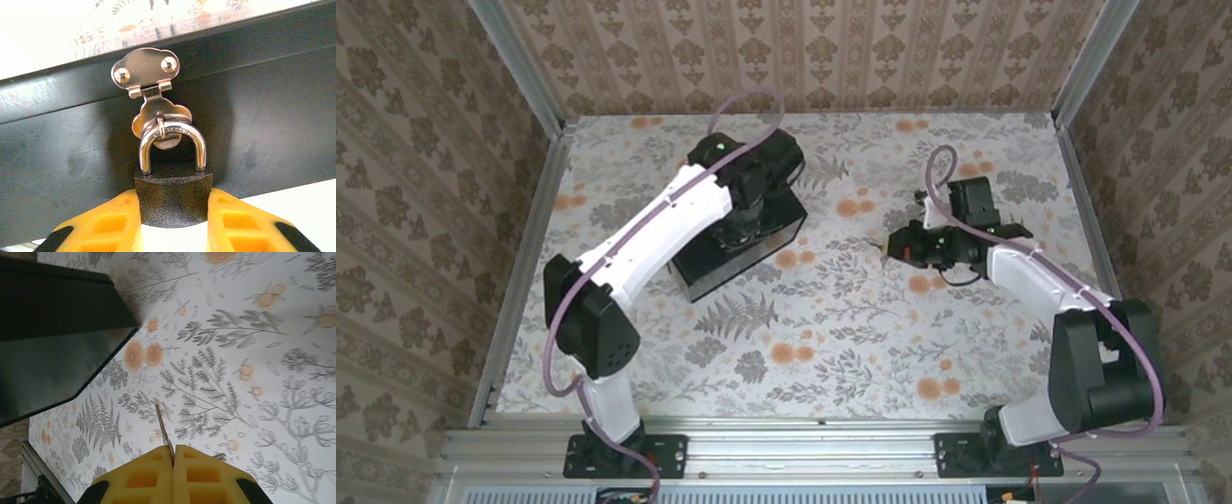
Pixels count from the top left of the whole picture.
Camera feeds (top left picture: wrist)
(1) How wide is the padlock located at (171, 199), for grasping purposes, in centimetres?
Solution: ~2.9 cm.
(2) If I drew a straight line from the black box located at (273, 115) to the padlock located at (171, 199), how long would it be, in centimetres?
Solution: ~5.0 cm.
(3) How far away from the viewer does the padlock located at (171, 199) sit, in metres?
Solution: ~0.075 m.
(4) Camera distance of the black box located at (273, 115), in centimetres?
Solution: ~7.8 cm.
